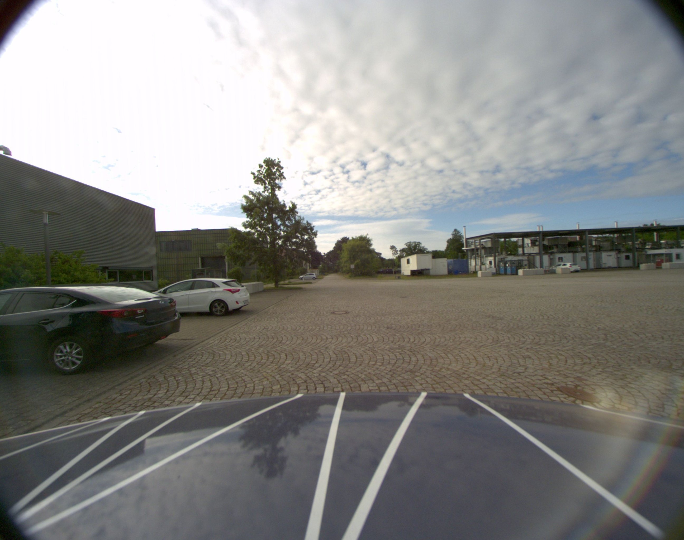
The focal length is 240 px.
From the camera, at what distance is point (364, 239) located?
58.8 meters

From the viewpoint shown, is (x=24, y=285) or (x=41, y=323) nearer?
(x=41, y=323)

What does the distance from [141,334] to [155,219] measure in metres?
26.2

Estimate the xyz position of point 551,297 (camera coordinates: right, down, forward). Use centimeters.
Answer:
(1082, 128, 1246)

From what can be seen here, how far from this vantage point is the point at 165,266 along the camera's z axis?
4400cm

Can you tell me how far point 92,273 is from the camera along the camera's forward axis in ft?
38.6

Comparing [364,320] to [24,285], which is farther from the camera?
[24,285]

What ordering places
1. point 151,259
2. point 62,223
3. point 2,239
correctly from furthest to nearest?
point 151,259 > point 62,223 > point 2,239

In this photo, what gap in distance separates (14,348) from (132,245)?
2304 centimetres

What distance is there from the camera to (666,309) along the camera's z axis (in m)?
8.28

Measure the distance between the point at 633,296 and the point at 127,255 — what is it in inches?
1336

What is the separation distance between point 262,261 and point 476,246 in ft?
129

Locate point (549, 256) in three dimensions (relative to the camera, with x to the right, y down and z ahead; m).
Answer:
(35.75, -2.74, 41.64)

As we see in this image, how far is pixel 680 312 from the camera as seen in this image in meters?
7.79

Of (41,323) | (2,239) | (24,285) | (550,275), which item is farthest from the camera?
(550,275)

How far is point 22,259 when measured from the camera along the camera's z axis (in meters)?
9.91

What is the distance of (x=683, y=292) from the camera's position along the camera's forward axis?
1142cm

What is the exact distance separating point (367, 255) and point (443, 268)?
67.6 feet

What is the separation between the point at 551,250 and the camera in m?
47.1

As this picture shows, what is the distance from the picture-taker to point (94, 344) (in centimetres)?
380

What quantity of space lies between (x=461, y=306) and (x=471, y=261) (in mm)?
40487

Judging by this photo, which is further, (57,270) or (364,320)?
(57,270)

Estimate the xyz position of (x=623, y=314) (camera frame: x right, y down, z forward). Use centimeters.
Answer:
(950, 141, 813)
